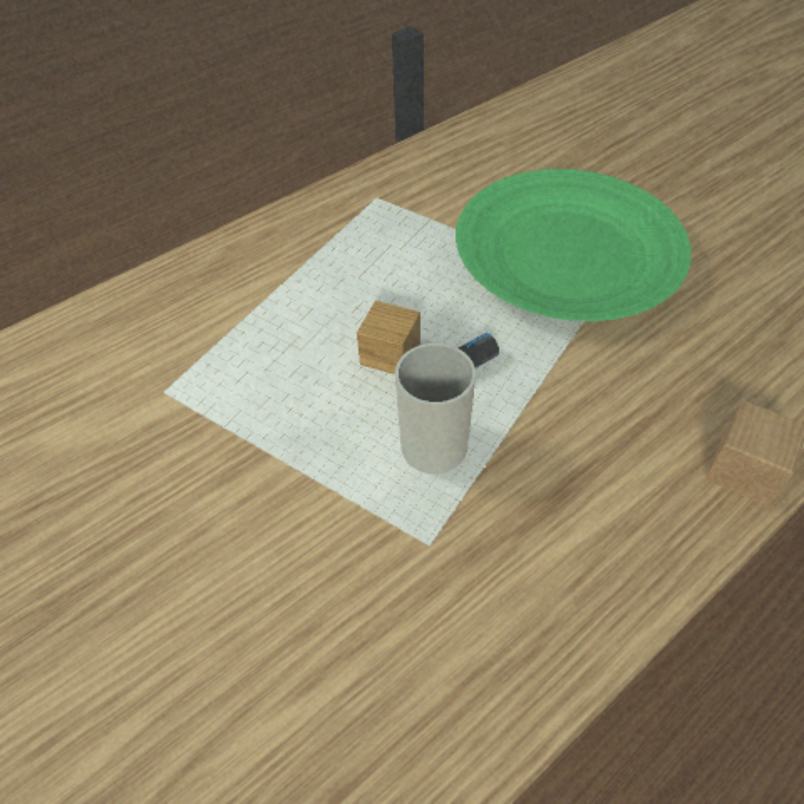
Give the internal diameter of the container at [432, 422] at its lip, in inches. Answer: roughly 1.9 in
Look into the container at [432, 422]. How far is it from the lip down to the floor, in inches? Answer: roughly 3.2 in
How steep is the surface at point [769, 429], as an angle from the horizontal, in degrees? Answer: roughly 0°
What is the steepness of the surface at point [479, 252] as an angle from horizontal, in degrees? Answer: roughly 25°
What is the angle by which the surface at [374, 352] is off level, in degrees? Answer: roughly 90°
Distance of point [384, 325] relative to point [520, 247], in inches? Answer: roughly 7.1 in
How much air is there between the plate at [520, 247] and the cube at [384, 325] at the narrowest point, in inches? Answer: roughly 2.7 in
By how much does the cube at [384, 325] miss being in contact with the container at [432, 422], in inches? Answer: roughly 1.7 in
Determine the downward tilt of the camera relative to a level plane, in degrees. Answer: roughly 52°
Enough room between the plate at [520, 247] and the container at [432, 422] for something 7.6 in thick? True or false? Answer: false
